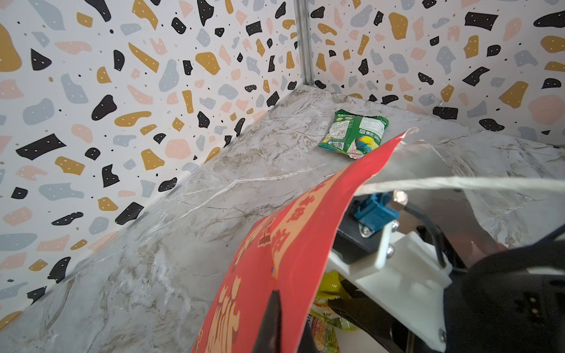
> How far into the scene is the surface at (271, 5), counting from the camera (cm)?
57.9
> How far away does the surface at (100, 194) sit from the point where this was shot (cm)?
45.4
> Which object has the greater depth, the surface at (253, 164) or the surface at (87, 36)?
surface at (253, 164)
